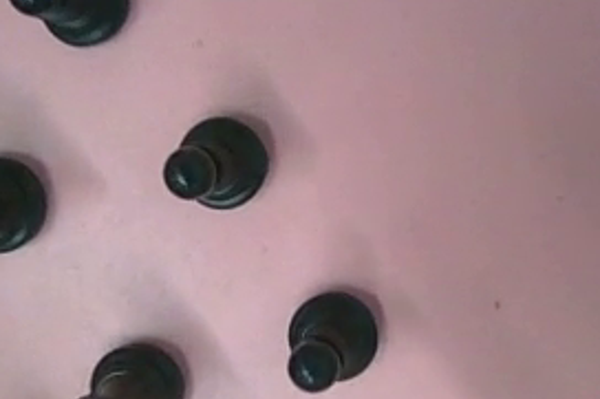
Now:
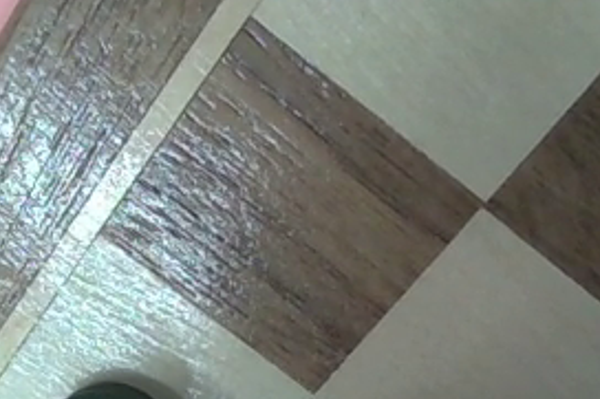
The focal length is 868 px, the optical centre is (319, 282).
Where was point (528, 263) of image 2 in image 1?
out of view
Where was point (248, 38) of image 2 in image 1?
out of view
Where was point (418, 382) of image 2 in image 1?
out of view
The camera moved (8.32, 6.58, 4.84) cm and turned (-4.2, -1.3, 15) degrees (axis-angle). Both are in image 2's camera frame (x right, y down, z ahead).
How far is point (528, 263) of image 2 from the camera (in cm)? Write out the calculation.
Same point in image 1: out of view, so can't triangulate
Depth ≈ 9.2 cm
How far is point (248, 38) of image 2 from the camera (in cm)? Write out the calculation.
Same point in image 1: out of view, so can't triangulate
Depth ≈ 8.8 cm
